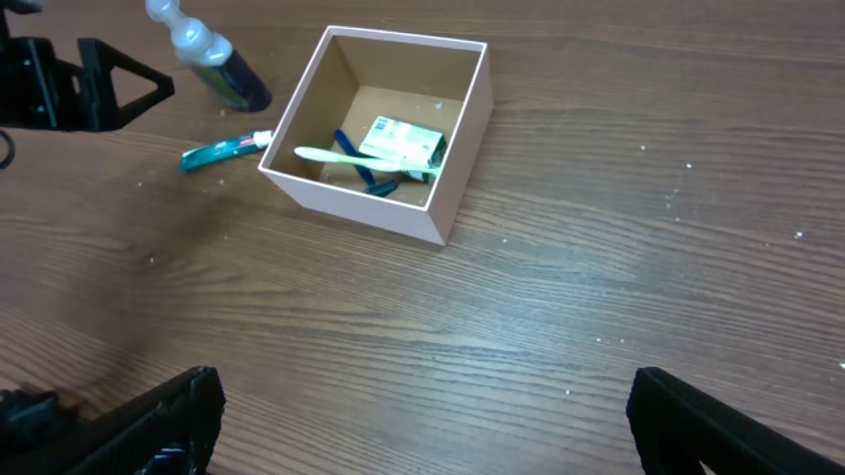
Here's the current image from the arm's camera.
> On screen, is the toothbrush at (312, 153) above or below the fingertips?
Above
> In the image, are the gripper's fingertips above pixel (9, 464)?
Yes
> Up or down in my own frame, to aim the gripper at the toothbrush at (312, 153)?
Down
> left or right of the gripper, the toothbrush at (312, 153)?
Left
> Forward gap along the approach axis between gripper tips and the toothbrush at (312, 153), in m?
0.394 m
